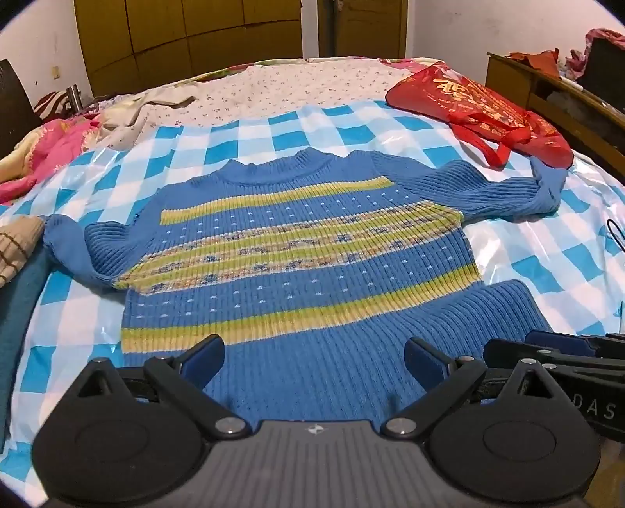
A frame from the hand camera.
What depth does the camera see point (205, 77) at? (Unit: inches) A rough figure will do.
34 in.
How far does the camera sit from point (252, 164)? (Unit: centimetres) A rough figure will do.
35 cm.
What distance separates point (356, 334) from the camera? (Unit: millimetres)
208 mm.
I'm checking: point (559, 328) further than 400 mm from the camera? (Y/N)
N.
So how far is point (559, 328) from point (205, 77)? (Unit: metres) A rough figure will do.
1.21 m.
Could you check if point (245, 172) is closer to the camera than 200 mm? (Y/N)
N.
